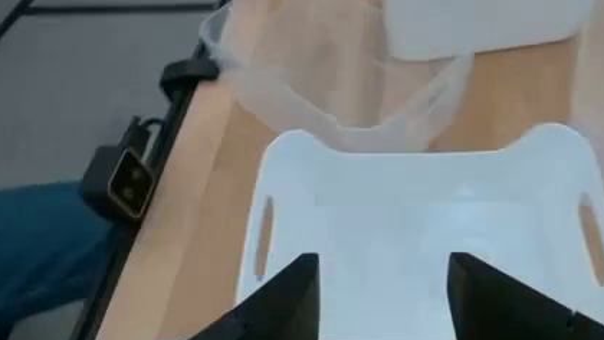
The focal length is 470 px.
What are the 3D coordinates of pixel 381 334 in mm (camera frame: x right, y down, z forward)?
(51, 106, 292)

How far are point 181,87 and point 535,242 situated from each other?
0.351m

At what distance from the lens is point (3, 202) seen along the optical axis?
620 mm

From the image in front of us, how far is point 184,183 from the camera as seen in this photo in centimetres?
39.9

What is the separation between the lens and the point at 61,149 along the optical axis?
1712 millimetres

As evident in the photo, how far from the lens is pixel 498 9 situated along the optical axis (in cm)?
39.2

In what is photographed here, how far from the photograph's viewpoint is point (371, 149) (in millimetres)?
385

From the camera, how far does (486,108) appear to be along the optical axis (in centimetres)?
39.1

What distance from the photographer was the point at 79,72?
1971 mm

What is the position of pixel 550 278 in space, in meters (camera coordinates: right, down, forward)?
(0.163, 0.071, 0.291)

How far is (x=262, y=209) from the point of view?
0.936ft

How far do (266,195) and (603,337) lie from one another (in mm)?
241

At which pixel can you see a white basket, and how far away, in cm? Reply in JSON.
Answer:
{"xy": [430, 247], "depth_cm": 32.2}

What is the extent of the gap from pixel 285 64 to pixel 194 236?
0.199 metres

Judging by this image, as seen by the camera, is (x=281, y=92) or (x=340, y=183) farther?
(x=281, y=92)

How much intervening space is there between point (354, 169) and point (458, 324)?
229 mm

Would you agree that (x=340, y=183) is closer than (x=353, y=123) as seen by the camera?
Yes
